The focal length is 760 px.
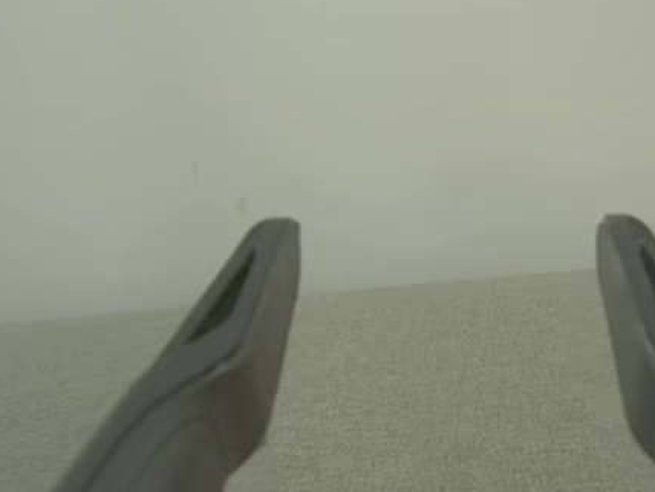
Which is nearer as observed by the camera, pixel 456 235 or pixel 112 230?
pixel 456 235

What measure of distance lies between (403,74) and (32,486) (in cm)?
34.6

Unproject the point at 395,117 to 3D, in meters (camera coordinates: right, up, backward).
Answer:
(0.051, 0.096, -0.563)

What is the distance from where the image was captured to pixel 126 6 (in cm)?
56.4

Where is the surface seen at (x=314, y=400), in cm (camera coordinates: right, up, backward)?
(-0.4, -6.9, -35.8)

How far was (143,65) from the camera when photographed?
58.2 cm

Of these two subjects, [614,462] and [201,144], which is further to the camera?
[201,144]

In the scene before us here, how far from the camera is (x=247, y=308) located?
0.308 ft

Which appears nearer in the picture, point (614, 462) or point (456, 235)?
point (614, 462)

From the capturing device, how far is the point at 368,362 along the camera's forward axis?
0.378 meters

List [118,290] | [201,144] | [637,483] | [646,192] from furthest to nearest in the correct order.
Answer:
[118,290], [201,144], [646,192], [637,483]

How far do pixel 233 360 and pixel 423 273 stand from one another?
1.766 feet

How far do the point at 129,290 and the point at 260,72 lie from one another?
0.740 ft

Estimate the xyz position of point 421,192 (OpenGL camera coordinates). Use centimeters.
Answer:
(7.4, 4.1, -58.7)

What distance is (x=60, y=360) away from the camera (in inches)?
17.39

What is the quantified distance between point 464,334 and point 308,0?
280 mm

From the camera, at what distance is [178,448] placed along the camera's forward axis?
0.259 ft

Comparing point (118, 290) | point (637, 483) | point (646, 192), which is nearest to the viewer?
point (637, 483)

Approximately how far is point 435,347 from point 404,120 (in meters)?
0.234

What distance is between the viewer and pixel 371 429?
1.087ft

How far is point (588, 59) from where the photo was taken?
1.689 ft

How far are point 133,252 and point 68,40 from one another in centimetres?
17.6

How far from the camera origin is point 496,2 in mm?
510
